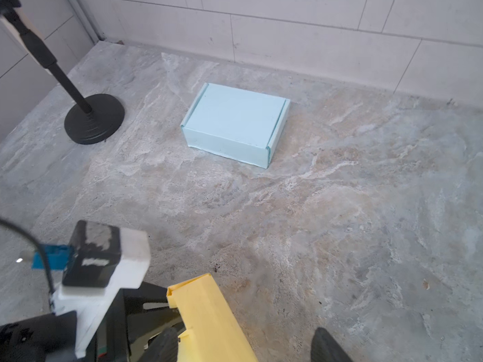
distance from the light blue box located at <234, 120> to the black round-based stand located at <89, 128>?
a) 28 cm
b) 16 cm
a
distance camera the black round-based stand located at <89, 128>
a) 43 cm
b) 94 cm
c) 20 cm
a
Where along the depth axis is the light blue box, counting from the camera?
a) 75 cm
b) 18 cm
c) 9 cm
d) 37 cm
d
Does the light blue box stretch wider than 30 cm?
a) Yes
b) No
b
